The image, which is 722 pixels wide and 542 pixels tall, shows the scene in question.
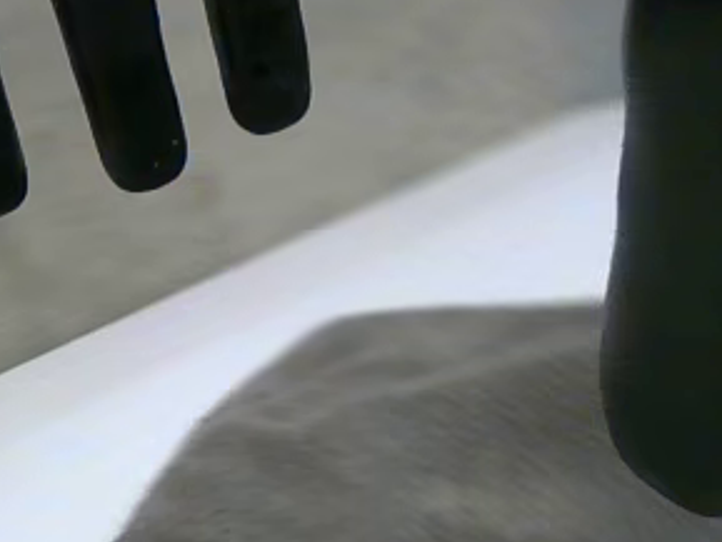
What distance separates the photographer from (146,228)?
77.6 cm

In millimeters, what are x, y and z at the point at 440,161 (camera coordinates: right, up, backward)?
(72, 101, -950)

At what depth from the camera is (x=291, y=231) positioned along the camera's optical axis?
0.857 meters

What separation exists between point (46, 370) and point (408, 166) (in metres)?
0.401

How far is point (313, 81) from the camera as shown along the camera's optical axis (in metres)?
0.861

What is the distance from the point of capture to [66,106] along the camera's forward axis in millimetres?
732

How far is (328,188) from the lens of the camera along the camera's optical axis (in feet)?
2.881

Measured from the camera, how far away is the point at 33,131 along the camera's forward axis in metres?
0.718

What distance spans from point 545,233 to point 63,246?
0.355 meters

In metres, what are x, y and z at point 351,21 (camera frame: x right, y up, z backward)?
(-0.012, 0.216, -0.881)

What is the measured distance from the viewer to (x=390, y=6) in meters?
0.906

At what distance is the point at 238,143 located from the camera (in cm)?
82.2

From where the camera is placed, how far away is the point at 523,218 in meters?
0.690

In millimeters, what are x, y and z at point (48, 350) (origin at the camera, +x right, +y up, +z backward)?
(-241, -61, -731)

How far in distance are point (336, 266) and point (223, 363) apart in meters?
0.167
